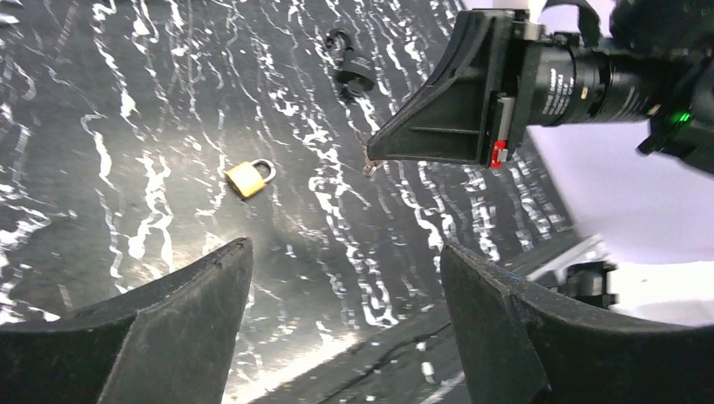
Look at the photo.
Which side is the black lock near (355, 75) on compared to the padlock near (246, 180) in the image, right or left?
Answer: right
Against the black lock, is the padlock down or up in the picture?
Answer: down
